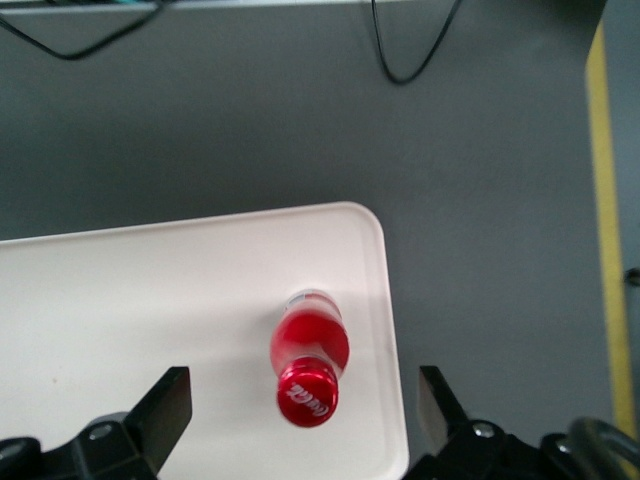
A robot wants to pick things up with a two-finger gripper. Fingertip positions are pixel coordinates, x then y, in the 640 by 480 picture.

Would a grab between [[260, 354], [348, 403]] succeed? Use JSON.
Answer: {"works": true}

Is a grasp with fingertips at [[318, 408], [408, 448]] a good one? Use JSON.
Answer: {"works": false, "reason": "finger_hits_object"}

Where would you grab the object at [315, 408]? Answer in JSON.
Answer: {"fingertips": [[260, 375], [355, 376]]}

